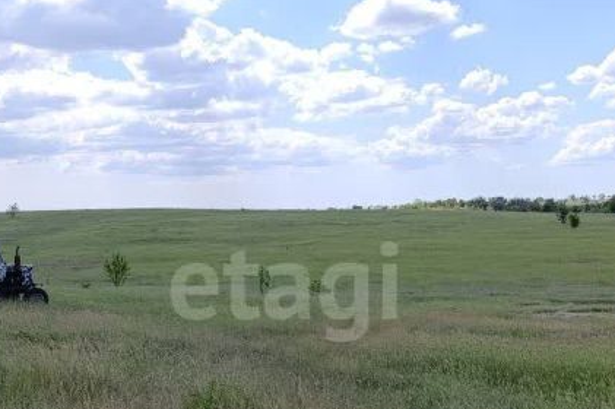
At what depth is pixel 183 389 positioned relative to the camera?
33.1 ft

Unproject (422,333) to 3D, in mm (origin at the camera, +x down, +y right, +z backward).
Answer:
(3077, 2721, -20257)

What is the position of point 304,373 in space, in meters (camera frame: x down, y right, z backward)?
(2.75, -0.05, -13.80)

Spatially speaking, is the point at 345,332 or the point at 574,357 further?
the point at 345,332

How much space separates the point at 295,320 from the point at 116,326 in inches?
259

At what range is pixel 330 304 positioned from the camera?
3088 centimetres

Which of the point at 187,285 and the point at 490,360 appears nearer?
the point at 490,360

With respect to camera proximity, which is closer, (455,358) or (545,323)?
(455,358)

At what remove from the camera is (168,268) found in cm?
5165

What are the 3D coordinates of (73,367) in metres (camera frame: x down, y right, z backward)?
(2.18, -3.12, -11.29)

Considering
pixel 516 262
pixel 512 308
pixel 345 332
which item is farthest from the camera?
pixel 516 262

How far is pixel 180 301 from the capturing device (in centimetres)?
3088

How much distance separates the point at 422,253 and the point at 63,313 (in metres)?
40.7

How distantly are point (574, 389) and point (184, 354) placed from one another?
6.45 metres

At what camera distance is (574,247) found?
198ft

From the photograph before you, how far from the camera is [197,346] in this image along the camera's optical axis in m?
16.4

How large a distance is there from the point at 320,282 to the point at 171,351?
2593 centimetres

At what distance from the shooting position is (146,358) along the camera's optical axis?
1372cm

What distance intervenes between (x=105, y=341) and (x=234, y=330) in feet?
18.7

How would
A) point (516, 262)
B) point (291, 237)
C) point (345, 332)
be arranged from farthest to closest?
point (291, 237)
point (516, 262)
point (345, 332)

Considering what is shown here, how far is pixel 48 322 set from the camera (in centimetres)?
1877

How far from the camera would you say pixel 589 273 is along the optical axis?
151 ft

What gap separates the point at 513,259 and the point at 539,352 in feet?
131
